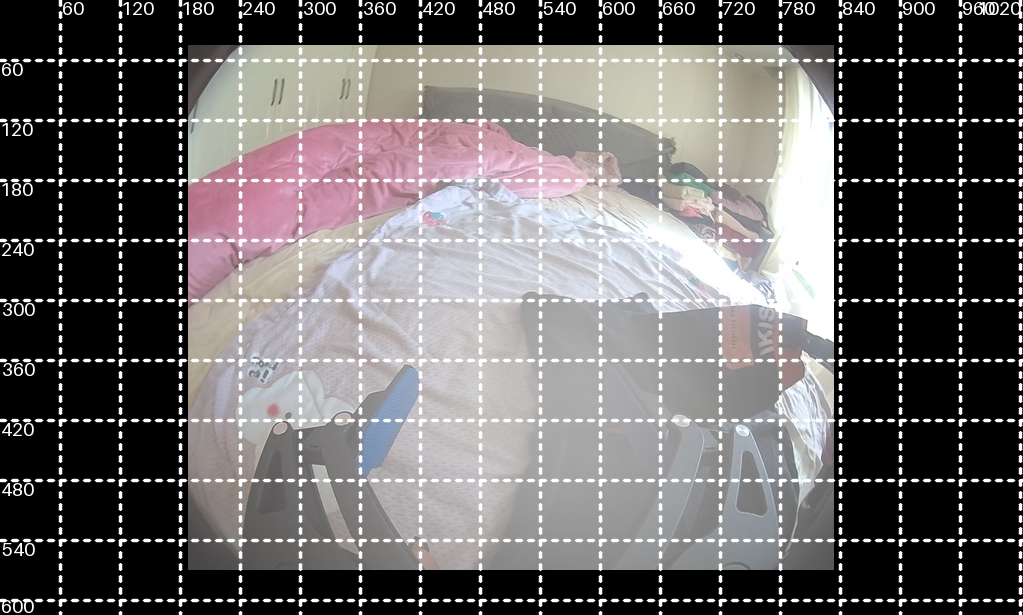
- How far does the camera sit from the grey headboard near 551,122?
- 1558 millimetres
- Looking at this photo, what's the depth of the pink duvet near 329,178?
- 439 millimetres
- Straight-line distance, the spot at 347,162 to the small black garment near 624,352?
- 816 millimetres
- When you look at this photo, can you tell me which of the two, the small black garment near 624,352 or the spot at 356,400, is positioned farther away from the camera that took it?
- The small black garment near 624,352
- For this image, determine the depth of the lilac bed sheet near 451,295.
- 268 millimetres
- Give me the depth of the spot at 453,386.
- 183 millimetres
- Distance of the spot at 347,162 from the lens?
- 533 millimetres
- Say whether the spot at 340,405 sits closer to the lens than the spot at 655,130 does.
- Yes
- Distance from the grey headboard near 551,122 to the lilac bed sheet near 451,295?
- 1945 millimetres
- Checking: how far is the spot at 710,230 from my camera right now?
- 1255 millimetres
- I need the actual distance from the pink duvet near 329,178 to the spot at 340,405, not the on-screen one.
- 580 millimetres
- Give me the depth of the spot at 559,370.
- 195 millimetres
